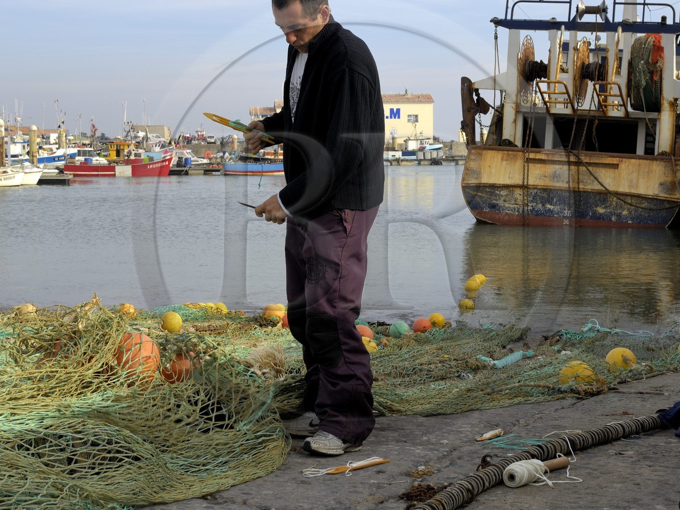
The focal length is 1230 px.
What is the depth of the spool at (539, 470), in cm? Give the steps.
Endpoints: (502, 477), (569, 462)
True size ≈ 22.0 cm
Size in pixels = √((569 - 502)² + (477 - 462)²) = 69 px
Distance = focal length · true size / size in pixels = 1230 · 22.0 / 69 = 392.2 cm
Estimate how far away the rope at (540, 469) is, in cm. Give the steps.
Endpoints: (506, 485), (580, 478)
True size ≈ 23.5 cm
Size in pixels = √((580 - 506)² + (485 - 478)²) = 74 px
Distance = focal length · true size / size in pixels = 1230 · 23.5 / 74 = 390.6 cm
